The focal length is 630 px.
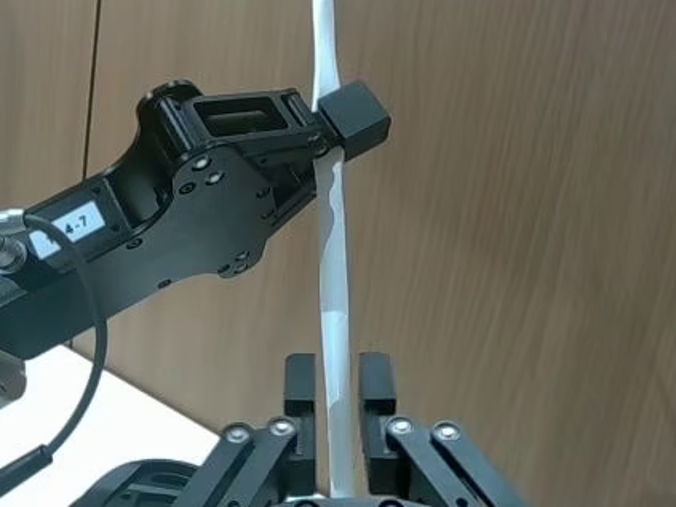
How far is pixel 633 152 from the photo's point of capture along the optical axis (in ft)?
1.120

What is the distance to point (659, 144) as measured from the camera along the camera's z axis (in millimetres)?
334

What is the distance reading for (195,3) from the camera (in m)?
0.496

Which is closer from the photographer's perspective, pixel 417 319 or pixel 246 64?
pixel 417 319

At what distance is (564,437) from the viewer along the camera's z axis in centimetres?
37.9

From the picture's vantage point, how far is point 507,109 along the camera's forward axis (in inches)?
14.73

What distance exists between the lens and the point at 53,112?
619 mm

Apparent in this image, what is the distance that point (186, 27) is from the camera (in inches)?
19.86

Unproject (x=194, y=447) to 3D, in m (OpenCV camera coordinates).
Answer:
(-0.119, 0.160, 0.515)

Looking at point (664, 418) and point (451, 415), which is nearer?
point (664, 418)

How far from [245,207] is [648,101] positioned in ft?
0.808

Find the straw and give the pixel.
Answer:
(331,288)

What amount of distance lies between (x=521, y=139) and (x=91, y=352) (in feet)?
1.505

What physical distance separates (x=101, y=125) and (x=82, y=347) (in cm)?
22.4

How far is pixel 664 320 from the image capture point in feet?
1.126

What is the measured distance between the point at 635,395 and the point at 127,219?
0.300 meters

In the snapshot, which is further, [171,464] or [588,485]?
[588,485]

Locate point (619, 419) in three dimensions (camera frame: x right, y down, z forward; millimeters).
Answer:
(156, 93, 361)
